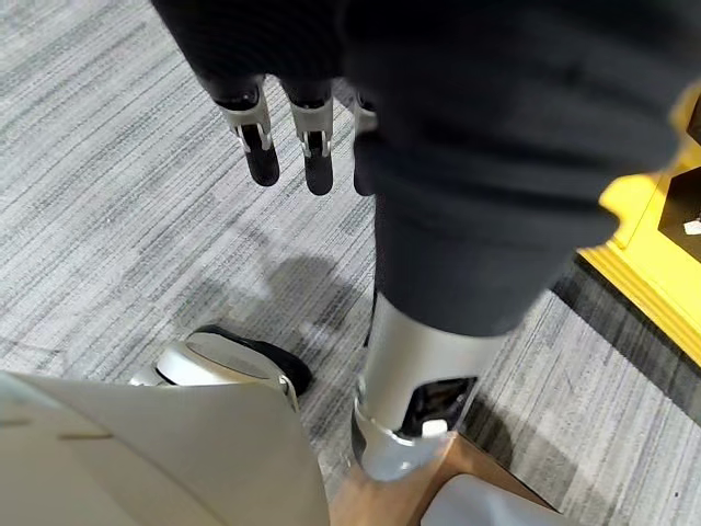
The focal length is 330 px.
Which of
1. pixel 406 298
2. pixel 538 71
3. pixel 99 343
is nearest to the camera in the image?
pixel 538 71

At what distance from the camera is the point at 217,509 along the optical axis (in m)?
0.112

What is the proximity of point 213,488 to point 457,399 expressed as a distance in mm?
95

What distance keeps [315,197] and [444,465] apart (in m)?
0.467

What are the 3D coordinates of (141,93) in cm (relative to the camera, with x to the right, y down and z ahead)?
(-36.0, -29.4, 54.7)

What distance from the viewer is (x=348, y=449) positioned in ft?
1.626

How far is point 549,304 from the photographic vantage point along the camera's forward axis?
0.639 m

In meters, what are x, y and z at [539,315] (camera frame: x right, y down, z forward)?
(0.340, 0.081, 0.630)

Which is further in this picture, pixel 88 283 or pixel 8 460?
pixel 88 283

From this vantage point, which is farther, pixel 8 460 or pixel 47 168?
pixel 47 168

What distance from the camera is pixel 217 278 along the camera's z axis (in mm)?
517

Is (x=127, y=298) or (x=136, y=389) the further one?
(x=127, y=298)

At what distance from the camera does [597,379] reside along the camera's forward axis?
0.629 meters

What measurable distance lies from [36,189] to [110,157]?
0.364 ft

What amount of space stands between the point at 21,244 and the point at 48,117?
204 millimetres

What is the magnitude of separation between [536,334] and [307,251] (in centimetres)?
44.7

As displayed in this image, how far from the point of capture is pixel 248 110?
13.6cm

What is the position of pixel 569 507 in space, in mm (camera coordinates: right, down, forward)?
(353, 398, 558)

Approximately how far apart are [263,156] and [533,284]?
14.8cm

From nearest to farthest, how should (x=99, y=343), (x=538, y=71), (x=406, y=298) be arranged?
(x=538, y=71)
(x=406, y=298)
(x=99, y=343)

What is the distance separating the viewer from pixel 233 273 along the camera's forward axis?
523mm

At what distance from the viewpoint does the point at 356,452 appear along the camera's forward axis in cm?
11.9

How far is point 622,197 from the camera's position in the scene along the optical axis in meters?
0.424
